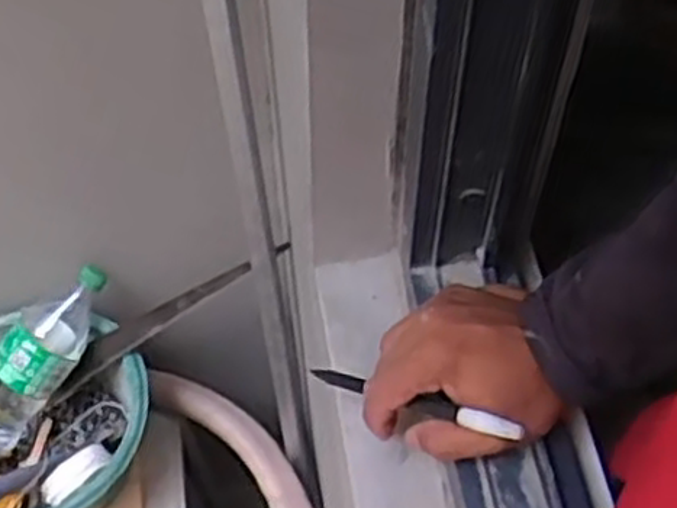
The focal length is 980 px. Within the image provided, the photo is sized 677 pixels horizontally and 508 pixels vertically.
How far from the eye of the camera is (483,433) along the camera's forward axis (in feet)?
1.793

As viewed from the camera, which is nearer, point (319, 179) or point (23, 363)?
point (319, 179)

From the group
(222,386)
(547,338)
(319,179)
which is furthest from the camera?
(222,386)

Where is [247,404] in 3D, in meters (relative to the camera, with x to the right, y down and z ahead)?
(-0.135, 0.221, 1.447)

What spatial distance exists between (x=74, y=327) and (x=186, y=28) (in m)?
0.437

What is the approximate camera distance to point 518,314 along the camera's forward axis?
22.75 inches

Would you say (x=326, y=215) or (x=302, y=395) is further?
(x=302, y=395)

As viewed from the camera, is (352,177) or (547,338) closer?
(547,338)

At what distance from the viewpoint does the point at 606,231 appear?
196.3 centimetres

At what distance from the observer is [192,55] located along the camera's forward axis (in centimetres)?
103.8

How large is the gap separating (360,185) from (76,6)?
0.488 m

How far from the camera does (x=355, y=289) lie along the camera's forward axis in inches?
27.61

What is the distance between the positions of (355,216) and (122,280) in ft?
2.047

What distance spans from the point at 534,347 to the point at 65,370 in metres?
0.784

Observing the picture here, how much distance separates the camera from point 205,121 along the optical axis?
110.1cm

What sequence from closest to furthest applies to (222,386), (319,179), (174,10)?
(319,179), (174,10), (222,386)

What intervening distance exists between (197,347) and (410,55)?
93.0 cm

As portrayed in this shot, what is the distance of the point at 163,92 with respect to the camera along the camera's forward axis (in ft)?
3.515

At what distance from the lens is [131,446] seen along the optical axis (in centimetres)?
116.9

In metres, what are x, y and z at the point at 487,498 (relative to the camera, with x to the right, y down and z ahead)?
(0.087, 0.142, 0.570)

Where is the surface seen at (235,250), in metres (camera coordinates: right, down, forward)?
(-0.127, -0.004, 1.211)

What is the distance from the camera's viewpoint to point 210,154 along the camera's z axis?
44.51 inches

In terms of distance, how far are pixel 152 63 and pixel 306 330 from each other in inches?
13.02
